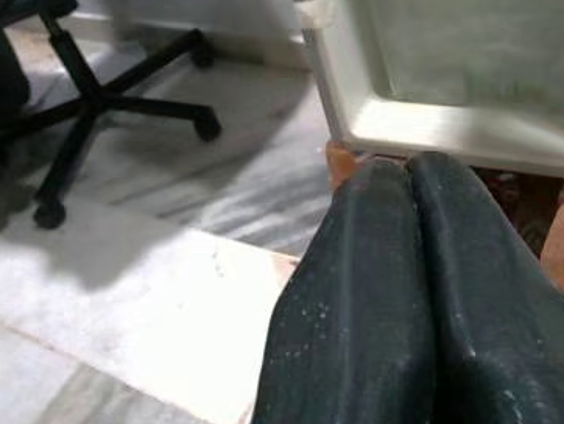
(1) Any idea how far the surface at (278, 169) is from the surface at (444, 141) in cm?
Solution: The distance is about 47.0 cm.
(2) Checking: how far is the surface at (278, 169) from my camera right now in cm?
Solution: It's 123.9 cm away.
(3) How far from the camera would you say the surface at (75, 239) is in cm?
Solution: It's roughly 126.5 cm from the lens.
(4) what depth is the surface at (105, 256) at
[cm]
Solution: Estimated at 120.7 cm.
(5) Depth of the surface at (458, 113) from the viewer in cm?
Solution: Depth: 84.5 cm.
